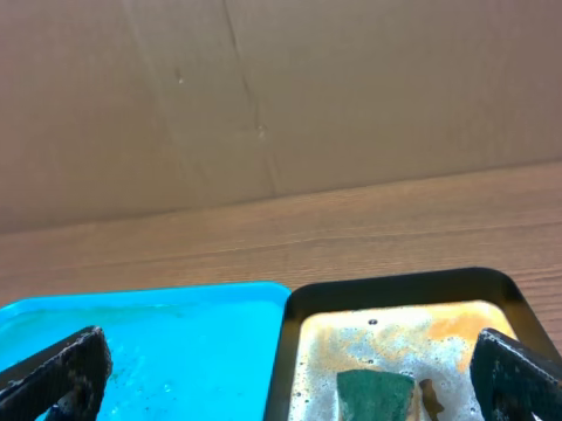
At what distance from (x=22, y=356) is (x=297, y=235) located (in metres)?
0.348

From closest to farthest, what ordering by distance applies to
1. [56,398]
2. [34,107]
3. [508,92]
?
[56,398] < [508,92] < [34,107]

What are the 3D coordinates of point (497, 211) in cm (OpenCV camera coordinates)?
(27.0, 0.1, 46.6)

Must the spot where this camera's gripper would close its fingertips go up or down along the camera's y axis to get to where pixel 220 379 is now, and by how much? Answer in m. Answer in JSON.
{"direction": "down", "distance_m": 0.110}

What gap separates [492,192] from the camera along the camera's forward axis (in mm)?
510

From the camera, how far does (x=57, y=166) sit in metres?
0.717

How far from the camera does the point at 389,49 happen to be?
0.514 meters

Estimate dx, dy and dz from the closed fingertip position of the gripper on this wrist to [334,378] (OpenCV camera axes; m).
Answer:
(0.040, 0.096, 0.199)

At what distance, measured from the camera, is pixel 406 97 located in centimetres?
53.9

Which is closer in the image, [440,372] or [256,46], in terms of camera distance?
[440,372]

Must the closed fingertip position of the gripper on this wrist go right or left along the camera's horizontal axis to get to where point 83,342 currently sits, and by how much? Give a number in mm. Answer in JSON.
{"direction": "left", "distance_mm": 46}

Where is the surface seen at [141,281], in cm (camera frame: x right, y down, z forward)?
(-18.7, 9.5, 51.3)

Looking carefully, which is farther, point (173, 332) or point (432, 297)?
point (173, 332)

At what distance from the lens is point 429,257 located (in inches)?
16.31

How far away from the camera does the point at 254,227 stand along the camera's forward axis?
58.0 centimetres

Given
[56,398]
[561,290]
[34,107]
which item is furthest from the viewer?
[34,107]

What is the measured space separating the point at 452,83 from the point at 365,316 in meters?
0.362

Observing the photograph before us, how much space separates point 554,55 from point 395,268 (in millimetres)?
355

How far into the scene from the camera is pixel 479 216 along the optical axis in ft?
1.524

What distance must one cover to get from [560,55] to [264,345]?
0.513 metres

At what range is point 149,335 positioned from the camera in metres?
0.400

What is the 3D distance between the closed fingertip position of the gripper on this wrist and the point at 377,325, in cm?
25.9

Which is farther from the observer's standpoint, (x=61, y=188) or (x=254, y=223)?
(x=61, y=188)

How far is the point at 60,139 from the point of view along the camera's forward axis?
2.251 feet

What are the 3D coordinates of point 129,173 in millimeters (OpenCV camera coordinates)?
(-274, -67, 691)

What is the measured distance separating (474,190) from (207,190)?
42.9cm

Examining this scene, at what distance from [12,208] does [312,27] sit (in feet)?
2.317
